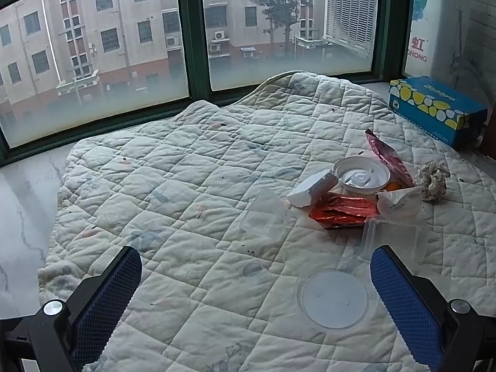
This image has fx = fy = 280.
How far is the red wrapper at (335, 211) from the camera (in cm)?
37.0
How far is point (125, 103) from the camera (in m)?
0.666
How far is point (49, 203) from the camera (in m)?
0.438
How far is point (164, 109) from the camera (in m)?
0.688
